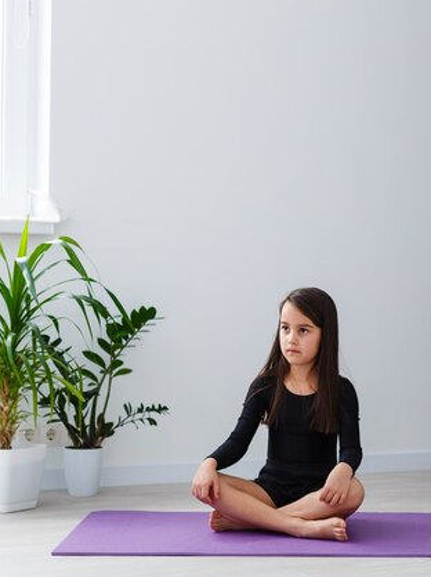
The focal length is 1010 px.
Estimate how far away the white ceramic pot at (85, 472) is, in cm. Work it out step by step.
Endpoints: (82, 449), (82, 497)
True span: about 14.3 cm
Apparent span = 497 - 449 = 48 px
Distance = focal length * true span / apparent span = 1010 * 14.3 / 48 = 300.9 cm
